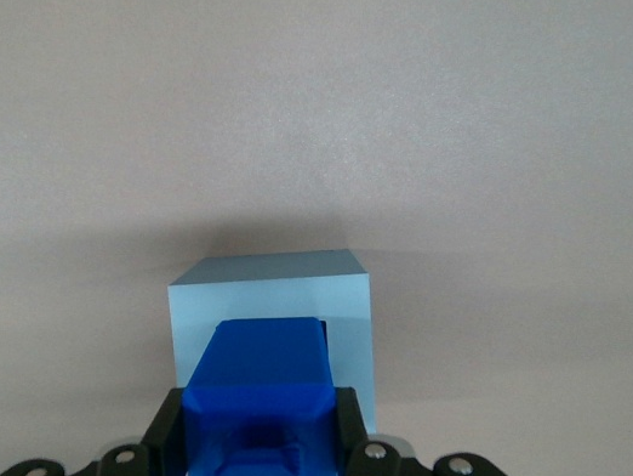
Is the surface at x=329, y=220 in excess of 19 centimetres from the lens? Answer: Yes
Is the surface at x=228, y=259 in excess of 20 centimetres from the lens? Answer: Yes
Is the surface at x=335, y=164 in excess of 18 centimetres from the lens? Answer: Yes
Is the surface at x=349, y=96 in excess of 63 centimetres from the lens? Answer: No
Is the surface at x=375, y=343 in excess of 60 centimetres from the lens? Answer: No
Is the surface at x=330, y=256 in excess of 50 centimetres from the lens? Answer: No
